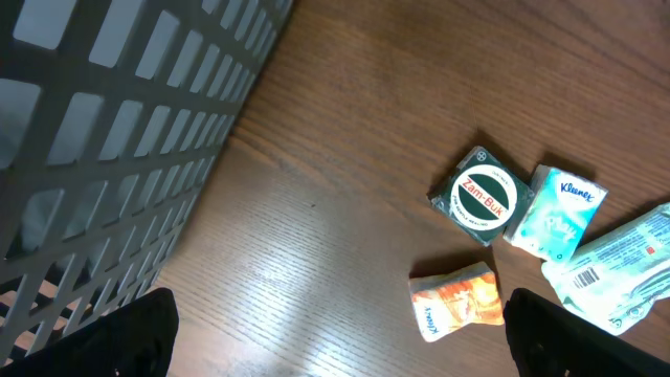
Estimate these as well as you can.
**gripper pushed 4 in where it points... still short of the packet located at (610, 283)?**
Yes.

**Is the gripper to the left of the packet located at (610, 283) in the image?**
Yes.

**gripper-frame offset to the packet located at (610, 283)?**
9.2 in right, 5.0 in down, 6.0 in forward.

